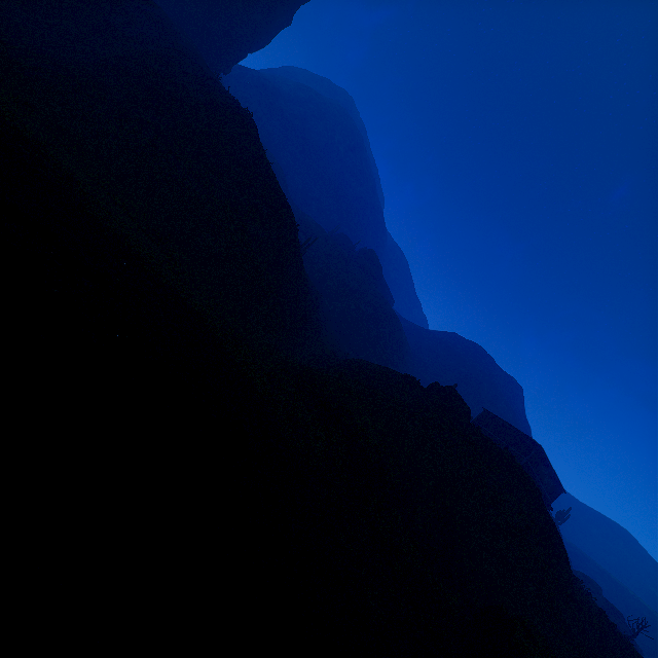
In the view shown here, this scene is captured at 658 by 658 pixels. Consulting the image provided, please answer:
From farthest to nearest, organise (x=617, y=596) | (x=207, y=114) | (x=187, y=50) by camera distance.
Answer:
(x=617, y=596) → (x=187, y=50) → (x=207, y=114)

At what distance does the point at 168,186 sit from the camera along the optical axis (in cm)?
2220

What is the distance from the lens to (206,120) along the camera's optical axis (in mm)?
26766

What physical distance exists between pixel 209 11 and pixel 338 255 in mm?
39055

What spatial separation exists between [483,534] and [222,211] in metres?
27.1

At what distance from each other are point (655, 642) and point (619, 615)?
109 feet

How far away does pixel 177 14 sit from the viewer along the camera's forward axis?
43000mm

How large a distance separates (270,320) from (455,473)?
17.2 m

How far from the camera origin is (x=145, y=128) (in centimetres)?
2212

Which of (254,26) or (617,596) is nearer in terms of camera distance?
(254,26)

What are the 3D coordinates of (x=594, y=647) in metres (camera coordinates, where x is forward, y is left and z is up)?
(19.58, -15.82, -18.94)

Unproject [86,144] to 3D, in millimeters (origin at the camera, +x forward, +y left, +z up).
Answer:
(18609, 13695, 10439)

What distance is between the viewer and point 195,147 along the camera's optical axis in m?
24.5

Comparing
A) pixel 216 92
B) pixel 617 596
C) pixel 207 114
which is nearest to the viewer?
pixel 207 114

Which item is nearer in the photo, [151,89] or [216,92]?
[151,89]

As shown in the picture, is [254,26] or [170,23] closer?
[170,23]

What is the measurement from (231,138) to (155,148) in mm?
9972

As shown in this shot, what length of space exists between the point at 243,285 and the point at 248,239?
3881mm

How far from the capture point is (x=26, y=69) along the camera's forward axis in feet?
58.6

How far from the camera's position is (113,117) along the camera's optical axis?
20.6 meters

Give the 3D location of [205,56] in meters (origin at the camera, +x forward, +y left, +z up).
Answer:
(47.31, 17.82, 39.25)

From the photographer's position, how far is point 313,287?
4494cm

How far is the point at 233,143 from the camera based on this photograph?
29.9 metres
